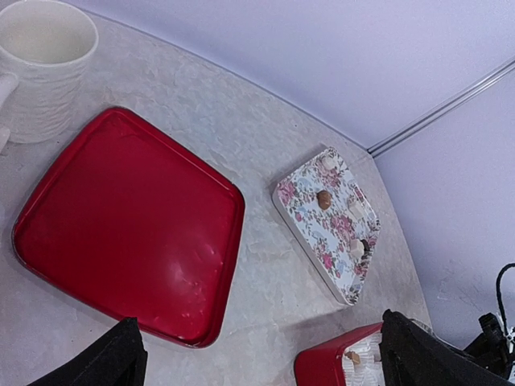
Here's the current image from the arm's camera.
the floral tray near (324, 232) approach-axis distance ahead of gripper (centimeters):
30.1
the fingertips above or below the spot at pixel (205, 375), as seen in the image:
above
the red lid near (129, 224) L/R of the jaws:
left
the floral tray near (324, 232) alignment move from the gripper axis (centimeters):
right: 10.4, down: 15.9
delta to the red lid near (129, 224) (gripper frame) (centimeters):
left: 11.0, down: 3.6, forward: 12.9
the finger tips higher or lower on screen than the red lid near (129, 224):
lower
